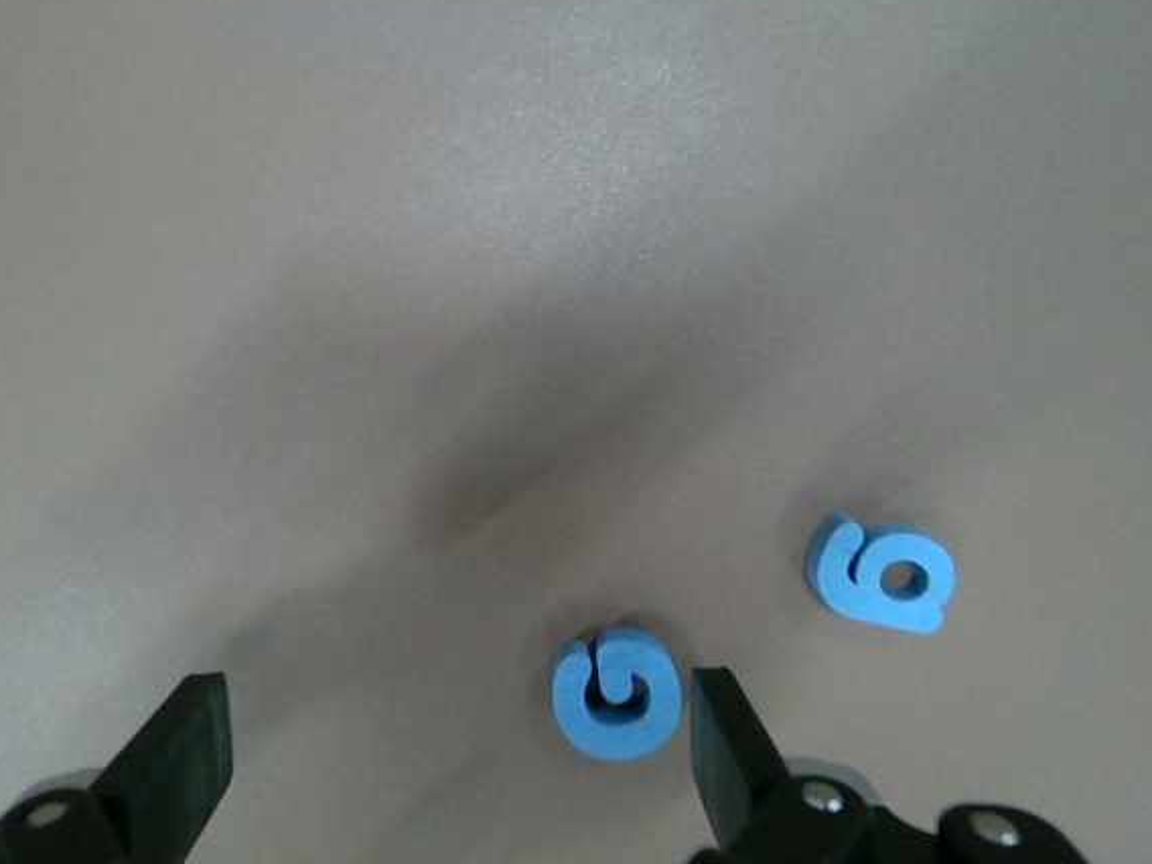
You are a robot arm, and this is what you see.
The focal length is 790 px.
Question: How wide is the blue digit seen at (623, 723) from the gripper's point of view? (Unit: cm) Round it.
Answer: About 3 cm.

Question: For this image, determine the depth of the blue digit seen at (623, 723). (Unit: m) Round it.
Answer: About 0.19 m.

